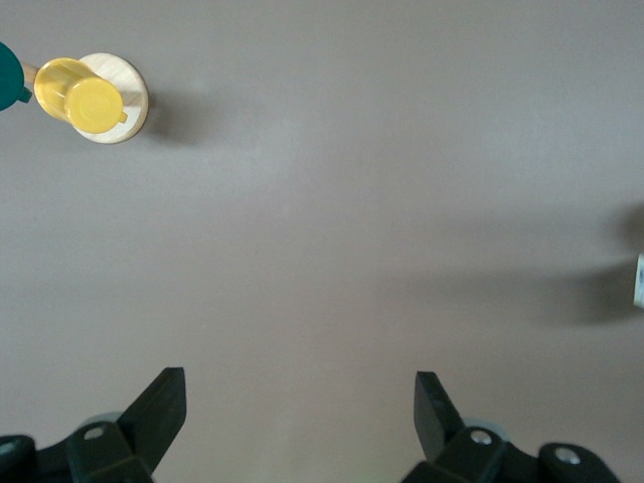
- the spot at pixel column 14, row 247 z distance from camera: 0.643 m
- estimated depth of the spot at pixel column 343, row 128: 0.574 m
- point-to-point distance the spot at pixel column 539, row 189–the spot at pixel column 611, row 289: 0.191 m
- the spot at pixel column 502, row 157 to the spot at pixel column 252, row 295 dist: 0.434 m
